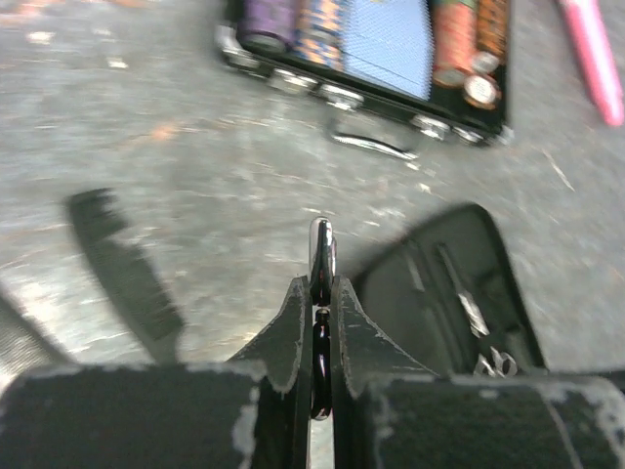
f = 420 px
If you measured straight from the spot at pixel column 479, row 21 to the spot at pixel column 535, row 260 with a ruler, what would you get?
10.6 in.
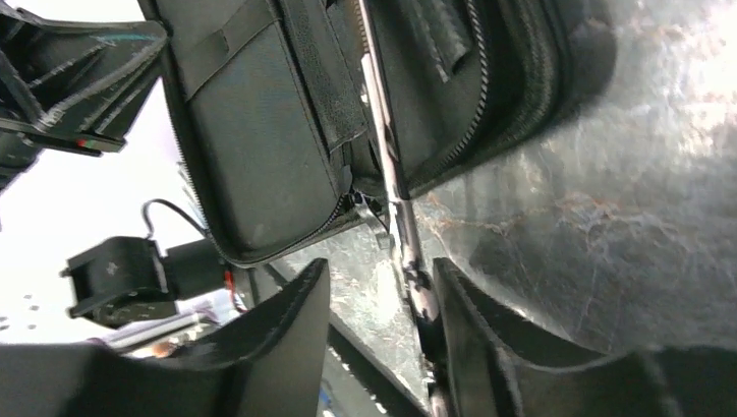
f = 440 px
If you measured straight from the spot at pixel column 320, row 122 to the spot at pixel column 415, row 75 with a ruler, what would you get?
2.7 in.
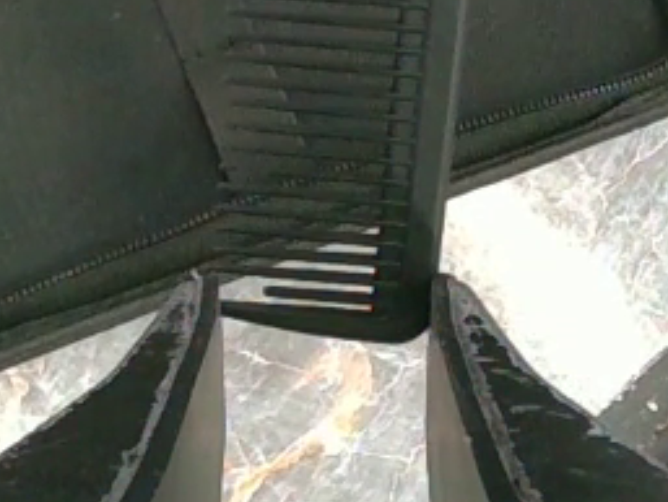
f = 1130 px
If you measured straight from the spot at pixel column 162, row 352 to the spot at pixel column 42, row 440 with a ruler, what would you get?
0.9 in.
